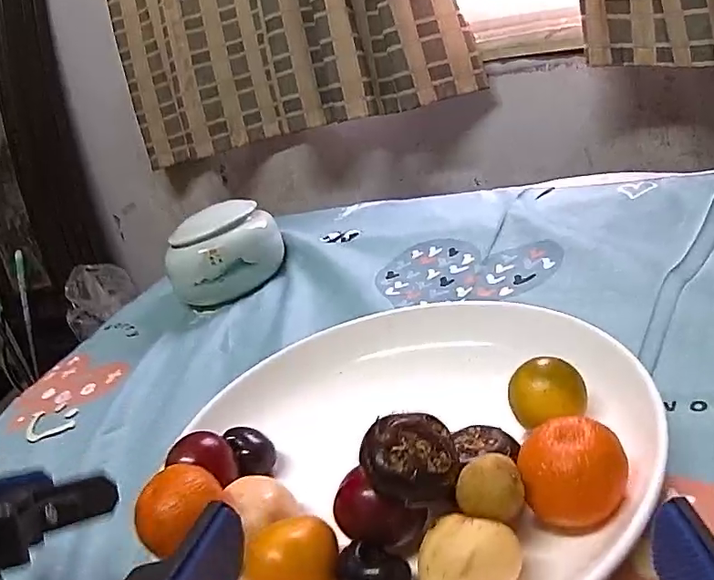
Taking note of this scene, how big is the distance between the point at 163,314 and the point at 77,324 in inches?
32.54

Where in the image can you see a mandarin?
(571, 472)

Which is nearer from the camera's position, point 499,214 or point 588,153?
point 499,214

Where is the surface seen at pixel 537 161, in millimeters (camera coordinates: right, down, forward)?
(354, -264, 1068)

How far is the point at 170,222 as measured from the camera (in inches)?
61.67

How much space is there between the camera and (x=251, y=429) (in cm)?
30.4

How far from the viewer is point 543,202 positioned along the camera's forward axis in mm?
551

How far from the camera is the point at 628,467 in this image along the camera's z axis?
0.195m

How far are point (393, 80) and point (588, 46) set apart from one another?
1.195ft

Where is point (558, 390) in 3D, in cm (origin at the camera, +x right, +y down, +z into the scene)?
(9.3, 4.6, 24.6)

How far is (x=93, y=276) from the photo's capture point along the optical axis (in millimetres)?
1239

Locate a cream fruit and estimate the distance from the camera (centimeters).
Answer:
(469, 564), 17.4 centimeters

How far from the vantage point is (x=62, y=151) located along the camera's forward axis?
152.0cm

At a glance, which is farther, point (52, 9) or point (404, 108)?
point (52, 9)

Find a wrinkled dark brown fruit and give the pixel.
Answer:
(409, 457)

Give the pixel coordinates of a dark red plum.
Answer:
(201, 457)

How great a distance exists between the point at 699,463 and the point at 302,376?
0.803 feet

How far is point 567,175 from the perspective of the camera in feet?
3.456

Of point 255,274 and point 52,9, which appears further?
point 52,9

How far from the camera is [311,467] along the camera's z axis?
300 millimetres

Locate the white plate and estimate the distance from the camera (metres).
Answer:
(314, 388), 0.360 metres

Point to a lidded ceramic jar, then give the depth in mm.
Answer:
(224, 252), 579 mm

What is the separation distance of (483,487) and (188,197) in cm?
144.2
